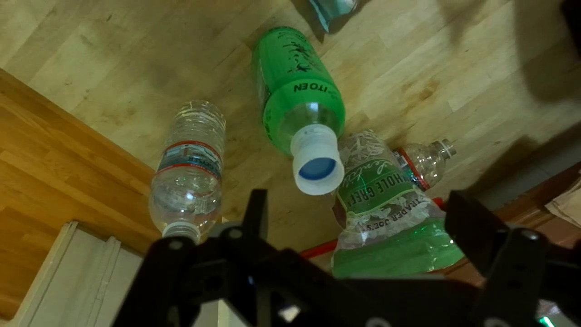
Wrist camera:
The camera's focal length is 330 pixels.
Query: what length is the small white cap at (x=317, y=165)
(a) 1 cm
(b) 2 cm
(c) 5 cm
Result: c
Query: How wide should I open the fingers to get around the small white cap at (x=317, y=165)?
(a) 3 cm
(b) 6 cm
Result: a
